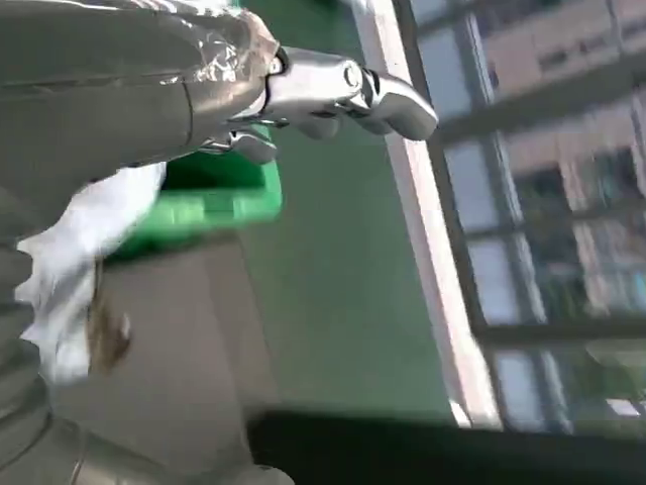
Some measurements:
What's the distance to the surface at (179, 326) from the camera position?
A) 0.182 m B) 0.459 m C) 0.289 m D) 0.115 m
C
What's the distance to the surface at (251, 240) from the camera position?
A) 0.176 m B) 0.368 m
B
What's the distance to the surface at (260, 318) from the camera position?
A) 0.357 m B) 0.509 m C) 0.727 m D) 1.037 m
A
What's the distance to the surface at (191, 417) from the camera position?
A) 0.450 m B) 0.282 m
B
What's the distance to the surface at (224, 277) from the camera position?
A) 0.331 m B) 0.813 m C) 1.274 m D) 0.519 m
A
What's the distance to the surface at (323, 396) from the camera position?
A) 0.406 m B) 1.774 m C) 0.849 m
A
